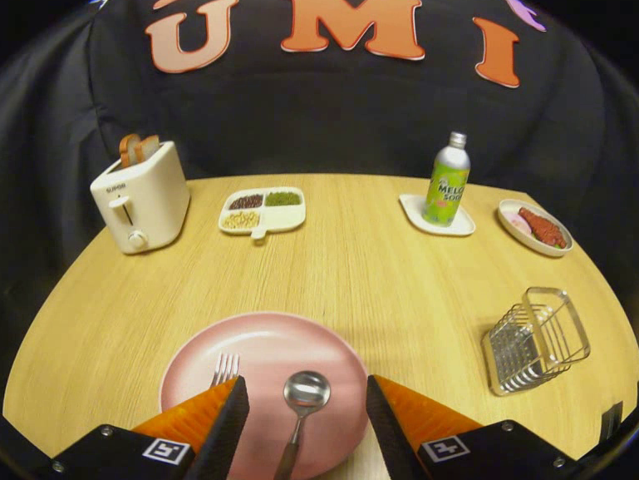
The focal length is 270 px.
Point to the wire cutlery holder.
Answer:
[534,341]

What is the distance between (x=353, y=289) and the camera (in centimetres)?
36.1

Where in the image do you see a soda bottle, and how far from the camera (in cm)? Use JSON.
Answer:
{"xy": [448, 180], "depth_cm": 42.1}

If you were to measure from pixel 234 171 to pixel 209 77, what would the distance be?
34.9 cm

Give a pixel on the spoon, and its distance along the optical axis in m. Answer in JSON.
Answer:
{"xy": [296, 431], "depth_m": 0.191}

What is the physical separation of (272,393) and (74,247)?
0.911m

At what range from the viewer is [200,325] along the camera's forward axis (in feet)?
1.001

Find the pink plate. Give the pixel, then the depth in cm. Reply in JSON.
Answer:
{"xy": [267, 348], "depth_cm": 27.3}

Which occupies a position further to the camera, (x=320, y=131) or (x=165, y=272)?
(x=320, y=131)

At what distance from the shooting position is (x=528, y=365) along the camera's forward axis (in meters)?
0.182

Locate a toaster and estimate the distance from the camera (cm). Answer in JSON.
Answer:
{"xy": [140, 196], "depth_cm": 35.5}

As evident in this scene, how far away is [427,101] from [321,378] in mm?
732

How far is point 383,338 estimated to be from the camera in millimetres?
294

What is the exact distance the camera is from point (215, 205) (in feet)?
1.835

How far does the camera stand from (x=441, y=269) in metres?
0.391

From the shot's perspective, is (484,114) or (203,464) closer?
(203,464)

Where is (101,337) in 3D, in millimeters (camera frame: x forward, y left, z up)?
(270, 310, -147)

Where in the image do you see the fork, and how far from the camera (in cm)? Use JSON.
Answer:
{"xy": [224, 368], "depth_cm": 24.8}

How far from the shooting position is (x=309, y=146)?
712 millimetres

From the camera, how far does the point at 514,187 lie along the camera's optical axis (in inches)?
28.18

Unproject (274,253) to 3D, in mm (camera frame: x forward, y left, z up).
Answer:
(425, 71, -23)

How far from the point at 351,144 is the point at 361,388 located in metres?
0.663
